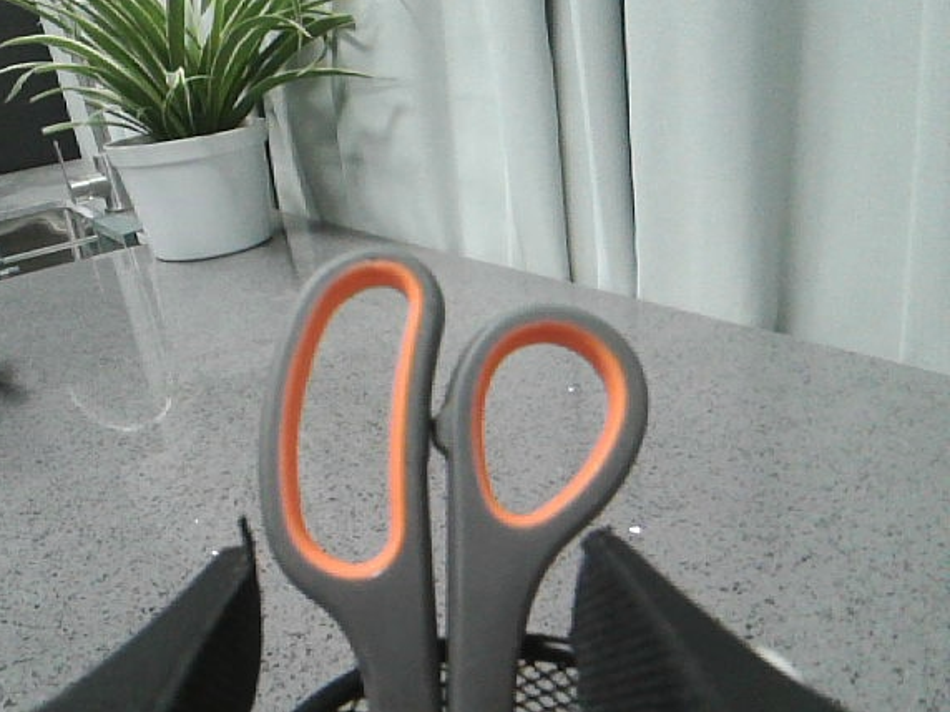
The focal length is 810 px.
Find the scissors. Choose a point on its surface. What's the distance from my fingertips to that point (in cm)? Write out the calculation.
Where the fingertips would meet: at (429, 598), depth ≈ 11.7 cm
Scissors: at (502, 548), depth ≈ 10.3 cm
Ahead = object depth − fingertip depth = 10.3 − 11.7 = -1.4 cm
Right of the fingertips ≈ 0.9 cm
Down from the fingertips ≈ -1.0 cm
Total distance = √(ahead² + right² + down²) = √((-1.4)² + 0.9² + (-1.0)²) = 1.9 cm
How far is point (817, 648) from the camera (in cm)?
27.6
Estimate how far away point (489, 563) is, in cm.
10.3
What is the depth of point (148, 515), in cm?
41.5
